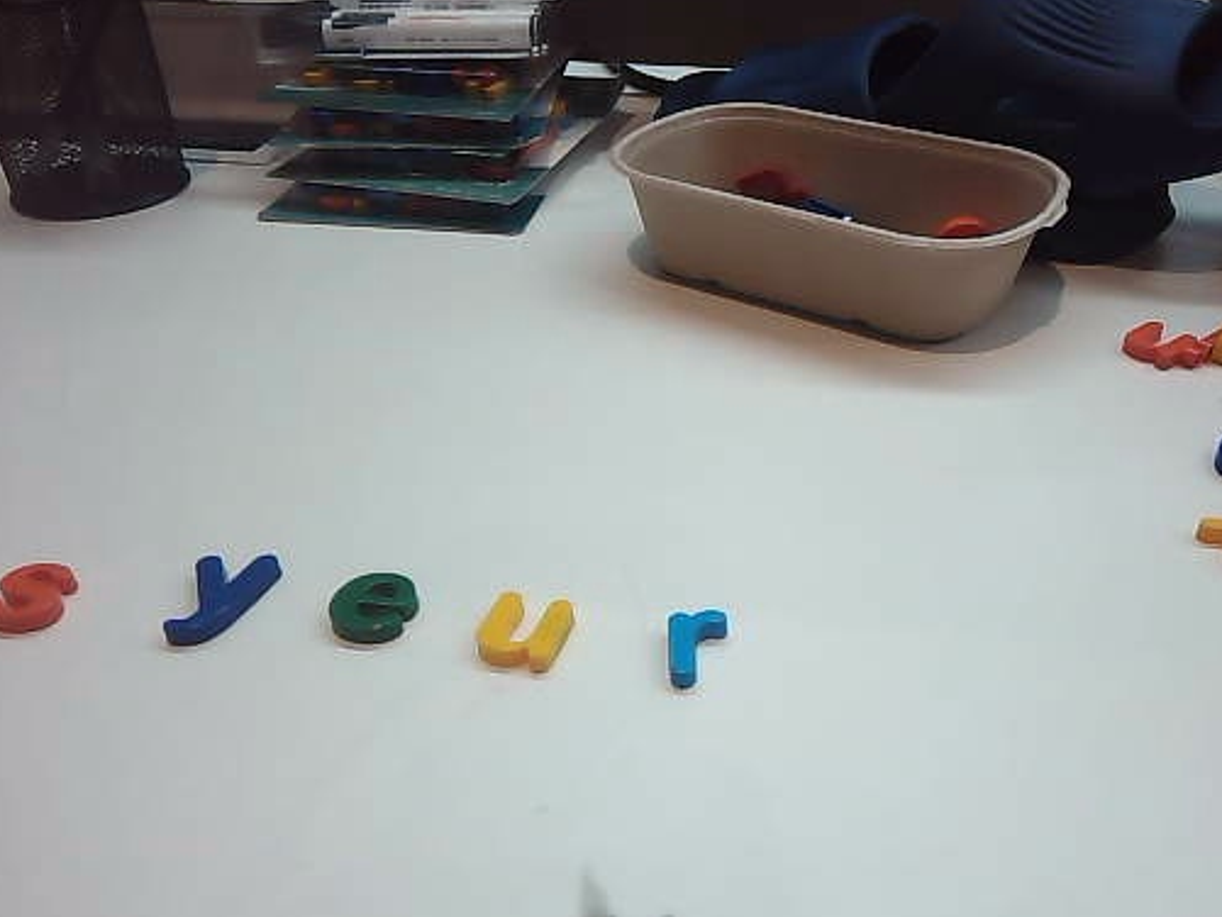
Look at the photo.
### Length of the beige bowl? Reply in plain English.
It comes to about 16.4 cm.

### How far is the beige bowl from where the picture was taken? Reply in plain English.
Looks like 41.7 cm.

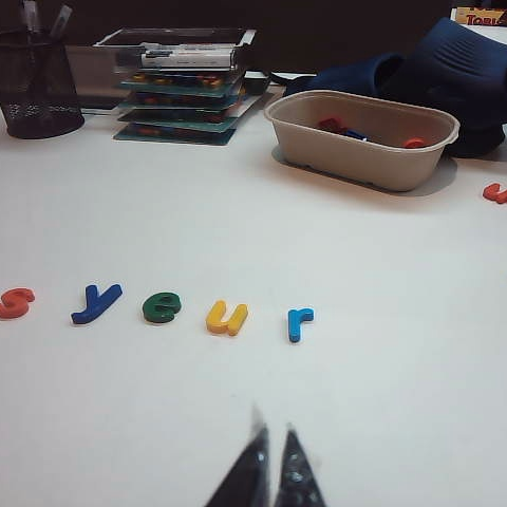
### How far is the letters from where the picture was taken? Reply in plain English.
Looks like 31.0 cm.

